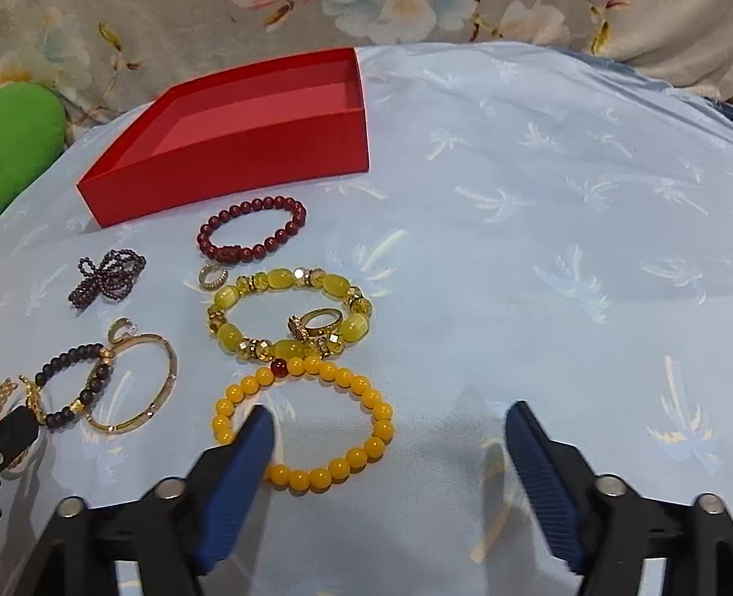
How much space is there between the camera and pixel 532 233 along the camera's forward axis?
20.0 cm

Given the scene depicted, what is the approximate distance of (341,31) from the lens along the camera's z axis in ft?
1.594

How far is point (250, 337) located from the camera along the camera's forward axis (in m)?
0.172

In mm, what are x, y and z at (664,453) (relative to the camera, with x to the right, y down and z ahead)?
(118, 61, 108)

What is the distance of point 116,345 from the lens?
0.581 feet

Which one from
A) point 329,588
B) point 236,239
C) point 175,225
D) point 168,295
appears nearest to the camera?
point 329,588

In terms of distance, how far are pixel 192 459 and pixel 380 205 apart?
0.572 ft

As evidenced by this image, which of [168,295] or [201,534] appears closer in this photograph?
[201,534]

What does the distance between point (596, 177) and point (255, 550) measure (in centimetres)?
31.4

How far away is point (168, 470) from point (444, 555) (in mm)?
111

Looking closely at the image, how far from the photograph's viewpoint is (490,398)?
0.138m

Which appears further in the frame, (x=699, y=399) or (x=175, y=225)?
(x=175, y=225)

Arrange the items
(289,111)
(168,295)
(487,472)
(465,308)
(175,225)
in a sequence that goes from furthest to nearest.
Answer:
(289,111)
(175,225)
(168,295)
(465,308)
(487,472)

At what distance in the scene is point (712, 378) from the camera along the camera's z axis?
0.123m

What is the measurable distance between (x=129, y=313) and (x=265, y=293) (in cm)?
8.9

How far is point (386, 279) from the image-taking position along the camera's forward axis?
186mm

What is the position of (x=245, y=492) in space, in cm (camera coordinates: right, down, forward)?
(-3.2, 5.0, 8.7)

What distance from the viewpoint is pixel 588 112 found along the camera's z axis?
0.339 m

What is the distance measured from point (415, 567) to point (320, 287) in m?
0.132

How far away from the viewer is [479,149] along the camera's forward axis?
27.5 centimetres

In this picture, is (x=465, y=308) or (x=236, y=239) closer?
(x=465, y=308)

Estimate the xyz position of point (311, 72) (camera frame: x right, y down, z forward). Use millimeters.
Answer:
(-71, -274, 404)

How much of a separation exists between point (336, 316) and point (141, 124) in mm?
333
